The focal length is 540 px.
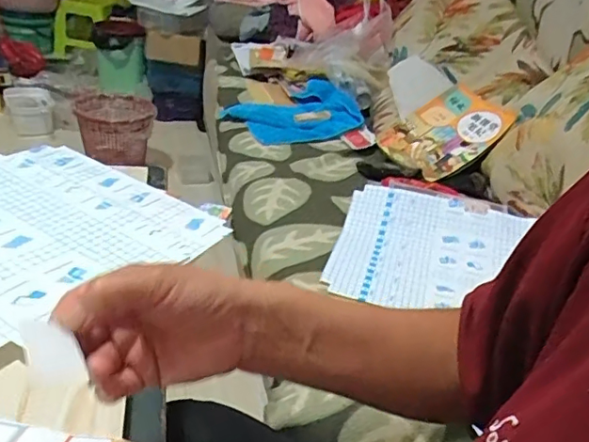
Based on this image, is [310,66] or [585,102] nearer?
[585,102]

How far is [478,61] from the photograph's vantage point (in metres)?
1.395

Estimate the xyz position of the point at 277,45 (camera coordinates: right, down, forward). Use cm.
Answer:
(-5.5, -55.1, 170.2)

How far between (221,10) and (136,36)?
2.337 ft

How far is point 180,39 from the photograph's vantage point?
2.252 meters

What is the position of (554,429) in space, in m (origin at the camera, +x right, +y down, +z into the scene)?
(0.106, 0.085, 0.221)

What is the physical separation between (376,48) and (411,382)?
1.344m

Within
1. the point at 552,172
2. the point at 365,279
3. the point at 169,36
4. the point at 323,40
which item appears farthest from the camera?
the point at 169,36

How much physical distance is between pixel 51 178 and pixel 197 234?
195mm

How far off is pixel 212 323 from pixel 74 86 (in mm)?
2455

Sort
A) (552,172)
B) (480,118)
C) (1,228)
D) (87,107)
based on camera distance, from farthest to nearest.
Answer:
(87,107) → (480,118) → (552,172) → (1,228)

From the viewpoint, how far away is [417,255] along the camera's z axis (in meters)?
0.884

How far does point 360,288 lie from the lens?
789 millimetres

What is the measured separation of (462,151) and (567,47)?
1.303 ft

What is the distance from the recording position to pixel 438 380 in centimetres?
35.9

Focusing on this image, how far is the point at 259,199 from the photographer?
1.014 metres

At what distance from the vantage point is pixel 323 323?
0.344 metres

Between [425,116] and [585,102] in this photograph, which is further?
[425,116]

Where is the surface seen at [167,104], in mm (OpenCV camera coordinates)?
(-526, -483, 2252)

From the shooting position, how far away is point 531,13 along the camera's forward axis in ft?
4.482

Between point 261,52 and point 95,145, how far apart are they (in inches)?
25.41

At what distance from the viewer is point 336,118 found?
1.354 meters

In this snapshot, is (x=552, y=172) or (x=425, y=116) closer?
(x=552, y=172)
